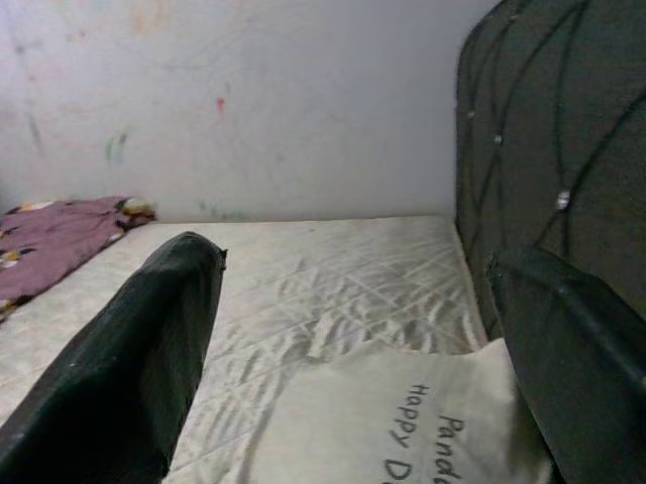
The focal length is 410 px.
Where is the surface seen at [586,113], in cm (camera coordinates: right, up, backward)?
(22.2, 10.7, -34.7)

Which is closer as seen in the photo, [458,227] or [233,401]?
[233,401]

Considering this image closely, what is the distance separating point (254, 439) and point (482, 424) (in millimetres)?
254

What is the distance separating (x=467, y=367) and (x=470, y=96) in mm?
651

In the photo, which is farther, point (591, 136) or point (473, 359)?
point (473, 359)

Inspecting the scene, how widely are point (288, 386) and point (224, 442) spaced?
136 mm

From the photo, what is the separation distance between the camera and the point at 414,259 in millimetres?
990

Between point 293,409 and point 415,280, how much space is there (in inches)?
19.85

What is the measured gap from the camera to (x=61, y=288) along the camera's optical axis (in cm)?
108.0

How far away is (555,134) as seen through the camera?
0.406 metres

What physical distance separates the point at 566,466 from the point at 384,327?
2.365 feet

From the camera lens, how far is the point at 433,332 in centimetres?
75.1

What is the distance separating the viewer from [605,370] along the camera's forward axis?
62 mm

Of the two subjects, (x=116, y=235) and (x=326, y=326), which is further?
(x=116, y=235)

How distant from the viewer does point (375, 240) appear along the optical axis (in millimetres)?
1113

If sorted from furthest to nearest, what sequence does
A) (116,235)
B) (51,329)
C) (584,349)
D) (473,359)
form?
(116,235) > (51,329) > (473,359) > (584,349)

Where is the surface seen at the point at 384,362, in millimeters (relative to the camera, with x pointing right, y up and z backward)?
(72, -154, -506)

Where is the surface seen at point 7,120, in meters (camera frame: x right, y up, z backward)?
(-1.139, 0.422, -1.439)

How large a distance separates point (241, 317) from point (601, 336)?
2.779 ft

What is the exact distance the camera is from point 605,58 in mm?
327

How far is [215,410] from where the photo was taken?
64.4 cm

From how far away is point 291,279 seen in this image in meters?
0.984

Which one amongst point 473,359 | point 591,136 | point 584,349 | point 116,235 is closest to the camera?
point 584,349
